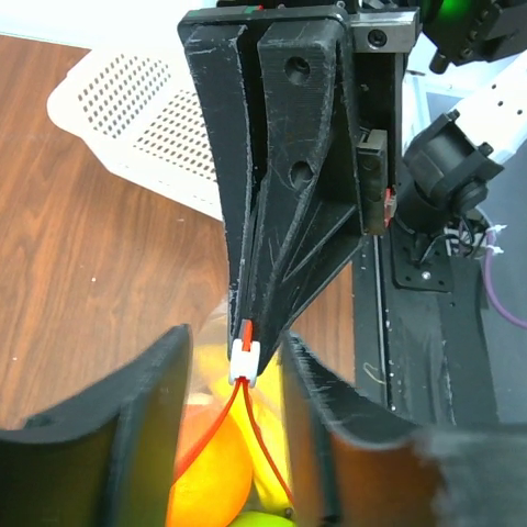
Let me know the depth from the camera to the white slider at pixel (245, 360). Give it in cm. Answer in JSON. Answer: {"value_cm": 16}
